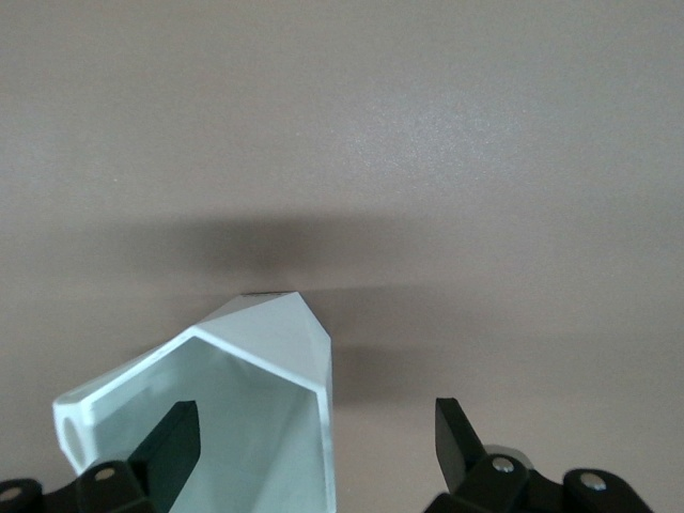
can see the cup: yes
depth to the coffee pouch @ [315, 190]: no coffee pouch visible
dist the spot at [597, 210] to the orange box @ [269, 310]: not in the image
